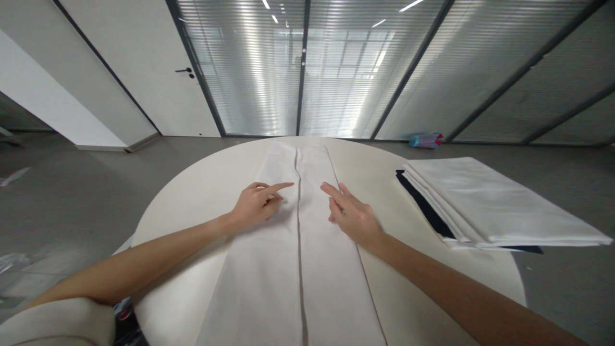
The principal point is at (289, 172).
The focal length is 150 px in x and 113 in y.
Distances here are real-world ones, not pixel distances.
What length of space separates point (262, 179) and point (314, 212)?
0.19m

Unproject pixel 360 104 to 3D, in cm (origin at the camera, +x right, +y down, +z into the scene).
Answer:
(298.2, -380.1, 636.6)

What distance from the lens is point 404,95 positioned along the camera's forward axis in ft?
6.32

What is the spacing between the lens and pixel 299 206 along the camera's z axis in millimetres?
350

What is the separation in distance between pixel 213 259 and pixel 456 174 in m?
0.51

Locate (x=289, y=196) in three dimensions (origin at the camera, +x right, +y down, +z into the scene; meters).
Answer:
(0.000, 0.076, 0.375)

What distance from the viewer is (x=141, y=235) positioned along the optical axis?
1.015 ft

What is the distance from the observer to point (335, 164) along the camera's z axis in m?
0.52

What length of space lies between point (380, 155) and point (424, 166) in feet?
0.83

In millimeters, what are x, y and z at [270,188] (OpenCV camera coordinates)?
(-35, 38, 280)

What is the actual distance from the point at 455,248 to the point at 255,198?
0.39 metres

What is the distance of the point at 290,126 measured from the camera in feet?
18.20

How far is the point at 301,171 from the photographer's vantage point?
0.47m

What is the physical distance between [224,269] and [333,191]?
0.24 meters

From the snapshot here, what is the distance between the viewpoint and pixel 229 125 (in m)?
3.37

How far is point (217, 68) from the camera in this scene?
10.349 feet

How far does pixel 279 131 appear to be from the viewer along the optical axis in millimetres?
6103
